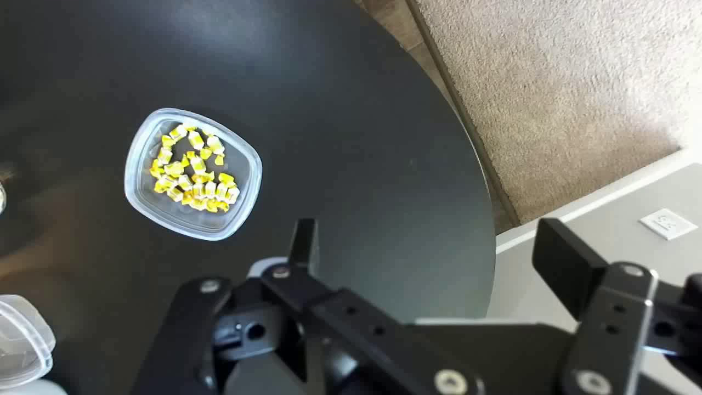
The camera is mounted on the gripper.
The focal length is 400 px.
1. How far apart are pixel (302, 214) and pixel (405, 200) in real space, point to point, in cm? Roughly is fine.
about 16cm
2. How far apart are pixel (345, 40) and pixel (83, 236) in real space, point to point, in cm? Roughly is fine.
about 52cm
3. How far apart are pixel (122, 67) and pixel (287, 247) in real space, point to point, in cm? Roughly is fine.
about 35cm
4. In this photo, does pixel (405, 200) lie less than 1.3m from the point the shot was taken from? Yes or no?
yes
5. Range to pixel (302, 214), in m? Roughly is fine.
about 0.64m
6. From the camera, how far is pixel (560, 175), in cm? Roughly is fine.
about 140cm
